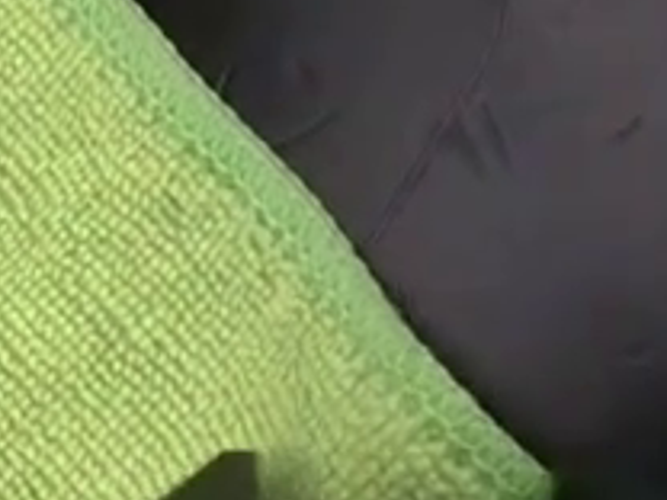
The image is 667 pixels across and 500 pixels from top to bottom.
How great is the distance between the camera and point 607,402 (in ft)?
0.37

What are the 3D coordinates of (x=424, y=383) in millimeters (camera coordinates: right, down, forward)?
(10, 15, 115)

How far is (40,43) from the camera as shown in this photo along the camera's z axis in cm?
13.5

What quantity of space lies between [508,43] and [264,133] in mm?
31

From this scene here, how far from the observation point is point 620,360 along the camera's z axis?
0.11 meters

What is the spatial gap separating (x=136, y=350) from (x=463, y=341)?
0.129 feet

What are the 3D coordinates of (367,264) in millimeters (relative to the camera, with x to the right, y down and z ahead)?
(4, 2, 123)

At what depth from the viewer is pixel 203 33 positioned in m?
0.14

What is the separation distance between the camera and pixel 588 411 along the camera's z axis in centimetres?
11.3

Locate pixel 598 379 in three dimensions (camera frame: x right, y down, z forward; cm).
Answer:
(2.9, 1.4, 11.4)

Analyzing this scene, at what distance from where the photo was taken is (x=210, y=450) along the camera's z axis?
120 mm

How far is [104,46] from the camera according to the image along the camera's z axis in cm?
13.3

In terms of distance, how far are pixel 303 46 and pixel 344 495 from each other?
5.5cm

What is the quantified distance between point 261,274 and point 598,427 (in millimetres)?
42

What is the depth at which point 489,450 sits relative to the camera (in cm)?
11.1

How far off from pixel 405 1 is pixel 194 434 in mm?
58

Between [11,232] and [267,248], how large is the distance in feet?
0.11

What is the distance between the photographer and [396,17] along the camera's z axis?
0.422ft
